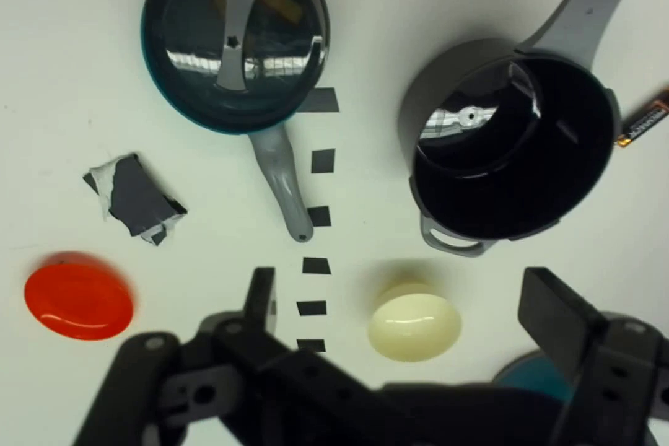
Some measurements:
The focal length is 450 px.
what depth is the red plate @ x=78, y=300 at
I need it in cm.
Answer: 42.4 cm.
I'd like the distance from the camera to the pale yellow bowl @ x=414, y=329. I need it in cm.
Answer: Estimated at 42.9 cm.
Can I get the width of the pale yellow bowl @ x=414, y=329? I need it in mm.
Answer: About 76 mm across.
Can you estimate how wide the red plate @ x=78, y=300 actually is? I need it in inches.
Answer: That'd be about 3.8 in.
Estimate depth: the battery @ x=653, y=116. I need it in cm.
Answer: Around 31.7 cm.
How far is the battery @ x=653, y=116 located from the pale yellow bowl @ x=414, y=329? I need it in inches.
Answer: About 9.8 in.
